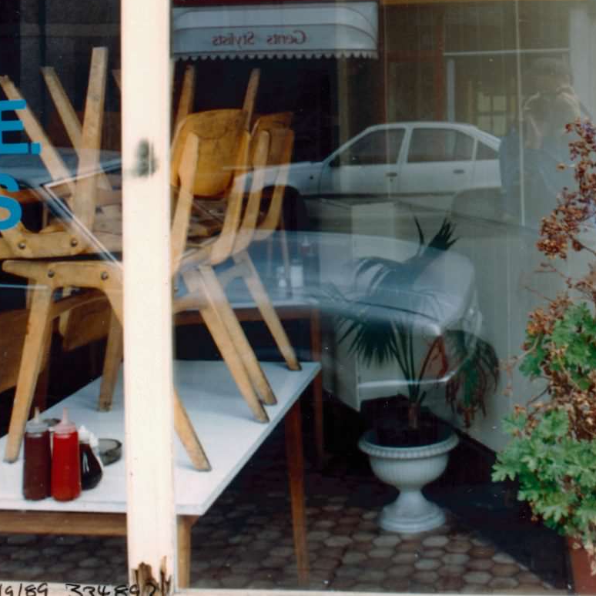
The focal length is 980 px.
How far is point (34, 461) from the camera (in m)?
2.303
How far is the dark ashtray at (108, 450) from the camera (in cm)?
249.6
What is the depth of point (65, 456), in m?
2.299
